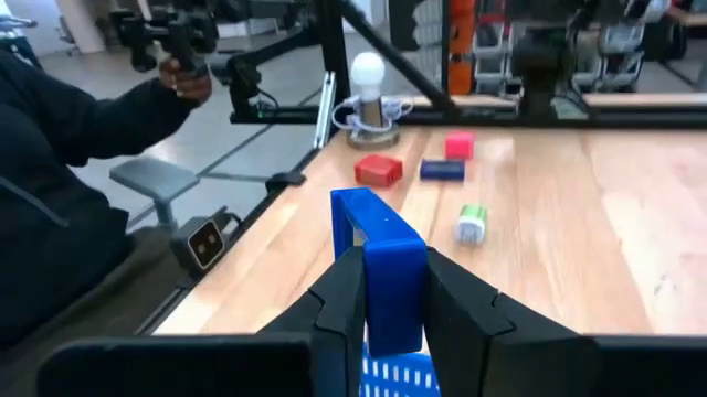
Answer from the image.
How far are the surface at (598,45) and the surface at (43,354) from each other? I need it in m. Estimated: 2.445 metres.
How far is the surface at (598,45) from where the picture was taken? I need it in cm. It's roughly 187.8 centimetres from the lens.
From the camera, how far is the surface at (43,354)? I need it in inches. I'd say 18.9 inches.
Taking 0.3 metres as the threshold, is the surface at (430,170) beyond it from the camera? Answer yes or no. Yes
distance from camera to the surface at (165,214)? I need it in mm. 861 millimetres from the camera.
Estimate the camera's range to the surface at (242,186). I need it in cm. 238.3 centimetres from the camera.
